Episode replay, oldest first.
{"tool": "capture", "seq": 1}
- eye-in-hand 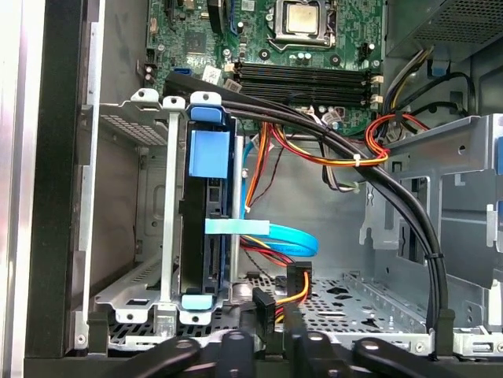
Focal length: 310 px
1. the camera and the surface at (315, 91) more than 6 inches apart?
yes
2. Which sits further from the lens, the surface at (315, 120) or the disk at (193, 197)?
the surface at (315, 120)
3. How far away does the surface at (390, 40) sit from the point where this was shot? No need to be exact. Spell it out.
thirteen inches
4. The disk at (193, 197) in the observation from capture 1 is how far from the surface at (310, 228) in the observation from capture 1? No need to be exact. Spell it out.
seven inches
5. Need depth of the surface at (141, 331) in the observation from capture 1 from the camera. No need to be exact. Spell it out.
seven inches
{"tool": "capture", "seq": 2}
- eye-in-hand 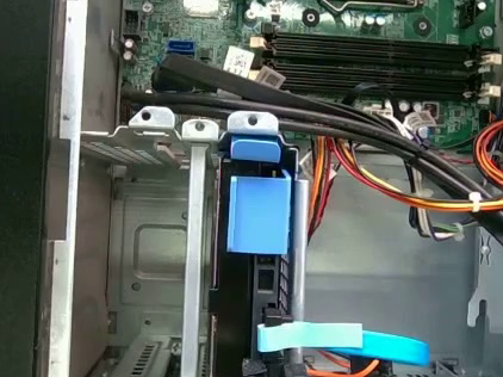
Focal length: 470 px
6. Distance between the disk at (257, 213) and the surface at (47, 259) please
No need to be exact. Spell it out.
three inches
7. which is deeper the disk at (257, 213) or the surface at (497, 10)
the surface at (497, 10)
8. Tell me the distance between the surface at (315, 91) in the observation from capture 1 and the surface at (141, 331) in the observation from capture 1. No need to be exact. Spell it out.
ten inches
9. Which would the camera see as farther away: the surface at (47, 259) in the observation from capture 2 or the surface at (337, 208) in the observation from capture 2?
the surface at (337, 208) in the observation from capture 2
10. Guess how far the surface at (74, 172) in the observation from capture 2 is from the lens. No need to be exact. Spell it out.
six inches
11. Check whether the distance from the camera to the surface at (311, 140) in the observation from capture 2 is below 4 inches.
no
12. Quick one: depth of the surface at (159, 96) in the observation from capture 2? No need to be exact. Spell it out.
ten inches
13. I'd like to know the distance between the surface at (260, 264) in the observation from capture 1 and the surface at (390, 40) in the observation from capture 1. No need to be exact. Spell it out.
eleven inches
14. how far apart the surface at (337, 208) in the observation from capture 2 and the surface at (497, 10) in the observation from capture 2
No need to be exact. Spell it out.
seven inches
